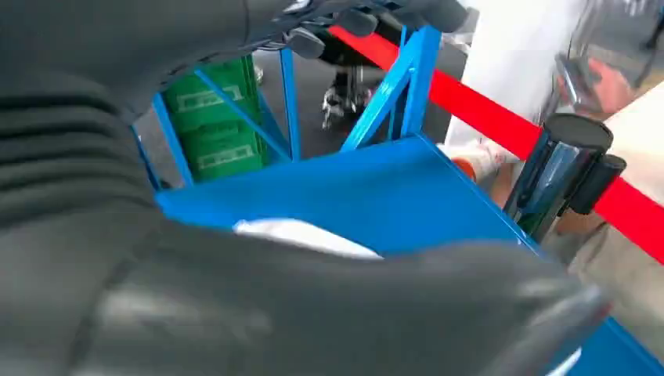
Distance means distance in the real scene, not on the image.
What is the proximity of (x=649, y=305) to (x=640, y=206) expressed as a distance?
0.241 meters

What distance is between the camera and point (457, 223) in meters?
0.350

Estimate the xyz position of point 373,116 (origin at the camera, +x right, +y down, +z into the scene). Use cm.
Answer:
(4.6, -9.3, 42.4)

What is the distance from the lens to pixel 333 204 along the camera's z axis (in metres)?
0.373

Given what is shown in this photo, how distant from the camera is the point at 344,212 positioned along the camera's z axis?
365mm

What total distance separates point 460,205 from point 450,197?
1.4 centimetres

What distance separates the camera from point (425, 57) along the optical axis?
373 mm

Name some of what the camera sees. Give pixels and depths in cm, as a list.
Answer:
- shelf [383,189]: 38.7 cm

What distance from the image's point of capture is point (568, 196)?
0.339 metres

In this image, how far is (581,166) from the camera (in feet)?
1.025

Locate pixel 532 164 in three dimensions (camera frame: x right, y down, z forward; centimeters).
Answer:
(20.1, -2.7, 34.5)

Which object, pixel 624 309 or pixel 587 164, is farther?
pixel 624 309

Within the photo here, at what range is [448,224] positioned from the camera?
350 mm

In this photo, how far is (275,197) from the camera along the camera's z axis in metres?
0.384

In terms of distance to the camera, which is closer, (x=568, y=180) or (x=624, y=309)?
(x=568, y=180)

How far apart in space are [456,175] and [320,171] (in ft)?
0.535

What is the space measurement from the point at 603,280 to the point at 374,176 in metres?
0.401
